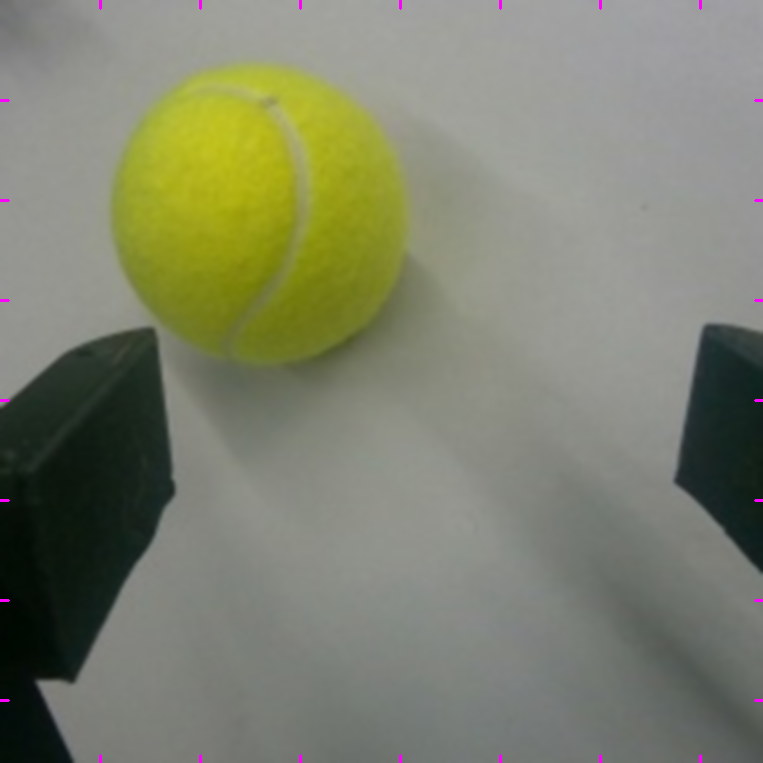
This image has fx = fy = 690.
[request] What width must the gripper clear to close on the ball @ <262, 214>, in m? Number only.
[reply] 0.061
